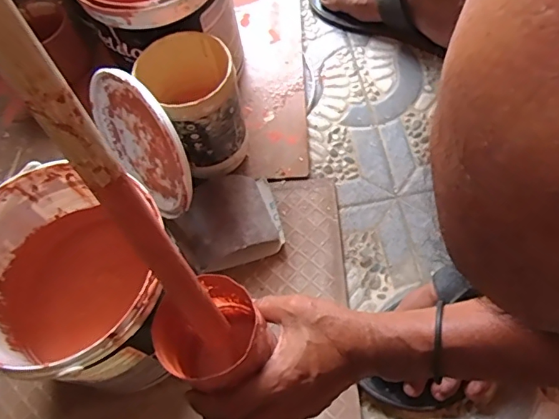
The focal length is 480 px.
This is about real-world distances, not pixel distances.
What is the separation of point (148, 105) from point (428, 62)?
0.407 m

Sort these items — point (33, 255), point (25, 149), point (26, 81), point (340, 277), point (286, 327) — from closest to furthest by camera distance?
point (26, 81) → point (286, 327) → point (33, 255) → point (340, 277) → point (25, 149)

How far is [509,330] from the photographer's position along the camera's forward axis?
34.9 centimetres

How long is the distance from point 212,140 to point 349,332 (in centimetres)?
27.0

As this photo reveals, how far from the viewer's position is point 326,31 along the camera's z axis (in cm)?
72.6

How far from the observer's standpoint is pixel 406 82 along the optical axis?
2.205 feet

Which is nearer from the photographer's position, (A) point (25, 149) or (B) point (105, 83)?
(B) point (105, 83)

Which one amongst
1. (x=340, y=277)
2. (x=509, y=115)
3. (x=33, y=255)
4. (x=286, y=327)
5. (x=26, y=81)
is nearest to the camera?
(x=509, y=115)

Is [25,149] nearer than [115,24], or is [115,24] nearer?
[115,24]

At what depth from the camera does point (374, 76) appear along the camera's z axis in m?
0.686

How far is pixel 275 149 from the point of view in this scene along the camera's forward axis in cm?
63.2

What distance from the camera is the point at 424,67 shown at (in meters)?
0.678

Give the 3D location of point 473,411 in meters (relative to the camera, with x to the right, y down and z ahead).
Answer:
(0.196, 0.204, 0.488)

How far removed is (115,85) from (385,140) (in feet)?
1.112

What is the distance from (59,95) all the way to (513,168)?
209 millimetres

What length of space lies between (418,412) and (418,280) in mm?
140

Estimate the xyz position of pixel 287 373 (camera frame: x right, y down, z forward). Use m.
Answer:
(0.006, 0.126, 0.370)

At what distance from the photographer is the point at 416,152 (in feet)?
2.047

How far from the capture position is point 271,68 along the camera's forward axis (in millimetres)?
688

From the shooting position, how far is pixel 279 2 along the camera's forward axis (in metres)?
0.748

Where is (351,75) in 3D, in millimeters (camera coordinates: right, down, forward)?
(103, -192, 689)

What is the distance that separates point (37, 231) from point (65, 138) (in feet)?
0.939

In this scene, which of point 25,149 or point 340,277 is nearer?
point 340,277
